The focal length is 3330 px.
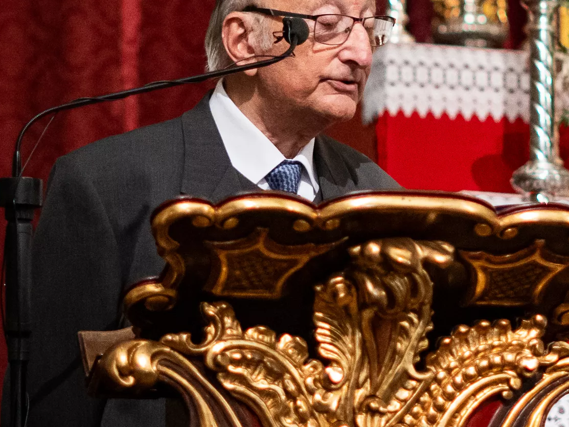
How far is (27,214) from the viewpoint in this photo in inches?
138

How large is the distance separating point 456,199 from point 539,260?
0.67 feet

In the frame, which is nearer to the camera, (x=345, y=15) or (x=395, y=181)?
(x=345, y=15)

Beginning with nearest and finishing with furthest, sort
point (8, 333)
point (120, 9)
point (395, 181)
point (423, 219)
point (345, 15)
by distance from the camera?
1. point (423, 219)
2. point (8, 333)
3. point (345, 15)
4. point (395, 181)
5. point (120, 9)

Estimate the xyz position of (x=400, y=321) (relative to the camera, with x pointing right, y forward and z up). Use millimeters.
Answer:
(100, 2884, -94)

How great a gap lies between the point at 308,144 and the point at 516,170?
1.12 metres

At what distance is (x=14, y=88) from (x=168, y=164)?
2.06 m

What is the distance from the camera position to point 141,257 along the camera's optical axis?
395 centimetres

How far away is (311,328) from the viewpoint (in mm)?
2926

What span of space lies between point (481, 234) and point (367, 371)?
0.19m

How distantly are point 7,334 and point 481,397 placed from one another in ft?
2.35

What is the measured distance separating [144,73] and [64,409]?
8.24ft

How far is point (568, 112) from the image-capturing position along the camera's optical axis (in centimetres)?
570

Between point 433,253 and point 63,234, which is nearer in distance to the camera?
point 433,253

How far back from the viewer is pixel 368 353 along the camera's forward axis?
9.49 feet

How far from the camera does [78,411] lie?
386cm

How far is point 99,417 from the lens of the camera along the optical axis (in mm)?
3822

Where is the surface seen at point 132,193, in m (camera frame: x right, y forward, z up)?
(-0.18, 4.01, 0.02)

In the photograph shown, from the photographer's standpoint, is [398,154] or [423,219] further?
[398,154]

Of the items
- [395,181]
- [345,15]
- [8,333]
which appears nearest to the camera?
[8,333]

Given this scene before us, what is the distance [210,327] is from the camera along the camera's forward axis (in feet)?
9.32

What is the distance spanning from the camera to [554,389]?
3024 mm

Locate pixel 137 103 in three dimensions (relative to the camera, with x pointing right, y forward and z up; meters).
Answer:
(-0.27, 6.23, 0.21)
